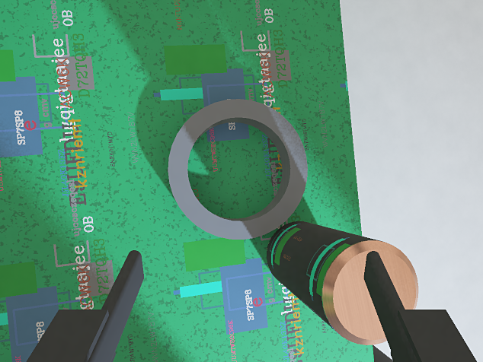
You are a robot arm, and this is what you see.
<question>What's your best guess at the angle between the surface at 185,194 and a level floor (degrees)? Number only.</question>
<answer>0</answer>
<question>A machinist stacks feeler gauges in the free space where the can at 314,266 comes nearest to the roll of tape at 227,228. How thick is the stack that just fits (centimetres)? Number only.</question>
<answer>0.6</answer>
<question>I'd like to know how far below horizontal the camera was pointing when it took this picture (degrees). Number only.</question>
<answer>81</answer>
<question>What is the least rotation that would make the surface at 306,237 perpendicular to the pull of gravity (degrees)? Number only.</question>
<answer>90</answer>
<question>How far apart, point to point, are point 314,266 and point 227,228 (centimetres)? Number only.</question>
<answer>9.5</answer>
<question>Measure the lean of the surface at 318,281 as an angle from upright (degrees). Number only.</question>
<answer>0</answer>
